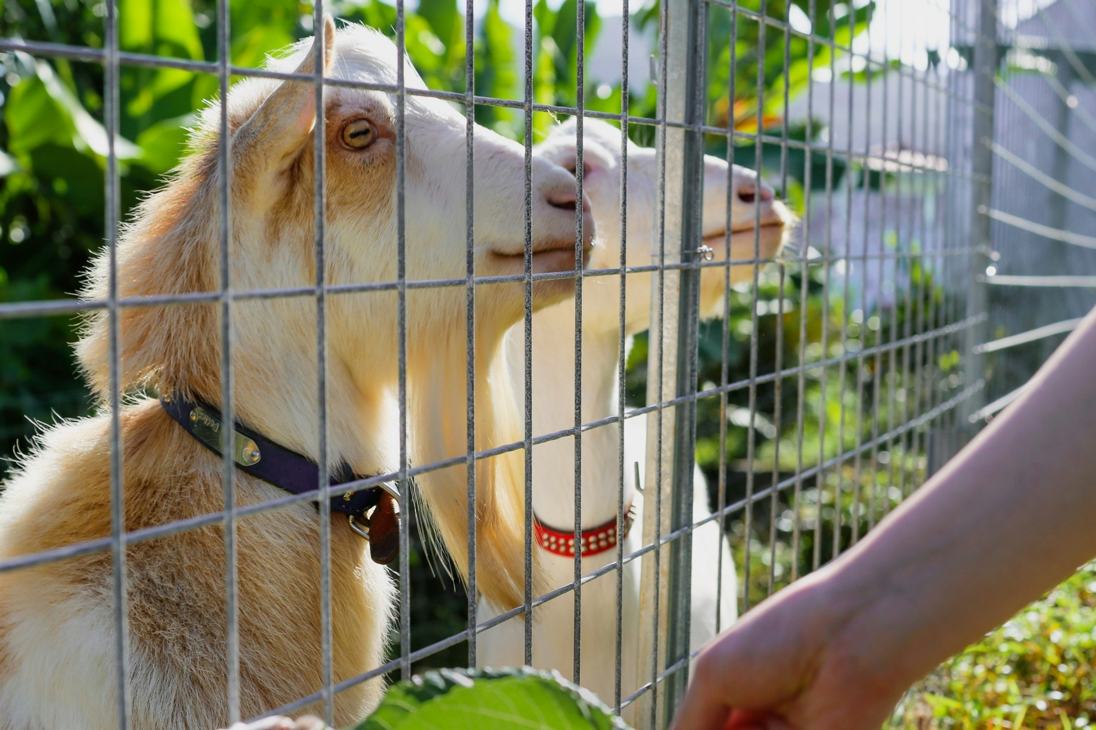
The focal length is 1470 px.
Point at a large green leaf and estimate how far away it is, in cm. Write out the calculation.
Location: (491, 703)
Edge pixels: (357, 725), (627, 725)
Span in pixels = 627 − 357 = 270 px
Physical span ≈ 12.7 cm
Distance = focal length × physical span ÷ span in pixels = 1470 × 12.7 ÷ 270 = 69.1 cm
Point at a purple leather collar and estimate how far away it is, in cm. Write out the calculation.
Location: (274, 459)
Edge pixels: (160, 402), (397, 499)
Span in pixels = √((397 − 160)² + (499 − 402)²) = 256 px
Physical span ≈ 17.4 cm
Distance = focal length × physical span ÷ span in pixels = 1470 × 17.4 ÷ 256 = 99.9 cm
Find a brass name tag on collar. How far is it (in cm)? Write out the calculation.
Location: (213, 440)
Edge pixels: (190, 415), (257, 461)
Span in pixels = √((257 − 190)² + (461 − 415)²) = 81 px
Physical span ≈ 5.5 cm
Distance = focal length × physical span ÷ span in pixels = 1470 × 5.5 ÷ 81 = 99.8 cm
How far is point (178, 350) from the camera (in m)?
1.003
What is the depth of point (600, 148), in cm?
144.7
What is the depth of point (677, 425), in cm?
119.2
